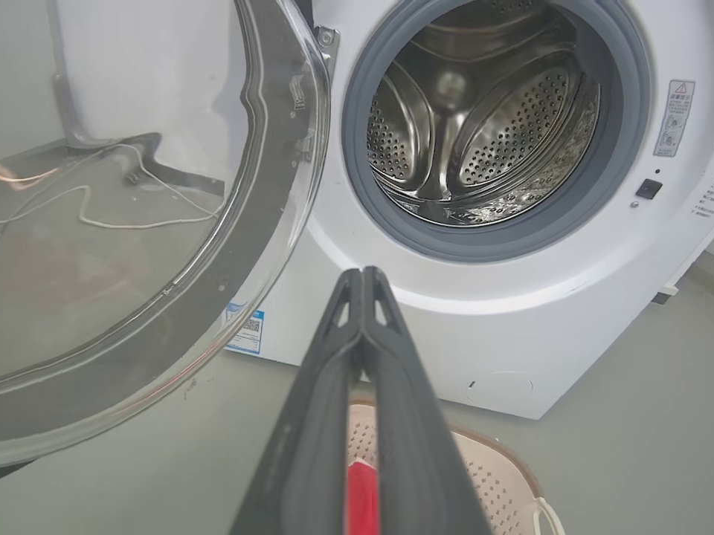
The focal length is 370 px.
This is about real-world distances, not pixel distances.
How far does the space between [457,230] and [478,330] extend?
6.36 inches

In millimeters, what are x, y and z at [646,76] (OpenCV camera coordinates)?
(298, -197, 348)

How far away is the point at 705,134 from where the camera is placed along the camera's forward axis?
0.368m

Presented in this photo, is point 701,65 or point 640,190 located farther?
point 640,190

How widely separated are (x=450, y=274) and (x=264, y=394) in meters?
0.381

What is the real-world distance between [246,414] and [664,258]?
0.653m

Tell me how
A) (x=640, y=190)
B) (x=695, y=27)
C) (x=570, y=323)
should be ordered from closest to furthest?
(x=695, y=27), (x=640, y=190), (x=570, y=323)

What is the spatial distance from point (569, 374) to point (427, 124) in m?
0.554

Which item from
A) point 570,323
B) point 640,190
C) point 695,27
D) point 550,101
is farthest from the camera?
point 550,101

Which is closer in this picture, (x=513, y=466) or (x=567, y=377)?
(x=513, y=466)

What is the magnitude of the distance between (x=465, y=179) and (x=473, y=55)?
254 millimetres

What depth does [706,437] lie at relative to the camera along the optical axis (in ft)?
2.497

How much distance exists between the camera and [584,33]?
34.7 centimetres

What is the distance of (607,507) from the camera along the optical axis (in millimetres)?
604

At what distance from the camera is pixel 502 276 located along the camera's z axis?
0.516 metres

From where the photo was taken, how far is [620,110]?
1.226 feet

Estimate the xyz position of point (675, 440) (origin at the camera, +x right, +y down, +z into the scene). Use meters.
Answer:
(0.685, 0.374, 0.743)

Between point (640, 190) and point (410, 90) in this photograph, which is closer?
point (640, 190)

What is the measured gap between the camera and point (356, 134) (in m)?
0.426

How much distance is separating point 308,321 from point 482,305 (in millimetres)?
270

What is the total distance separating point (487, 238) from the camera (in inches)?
19.75

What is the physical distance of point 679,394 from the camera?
2.796 ft

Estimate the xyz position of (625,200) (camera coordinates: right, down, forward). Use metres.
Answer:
(0.332, -0.083, 0.432)
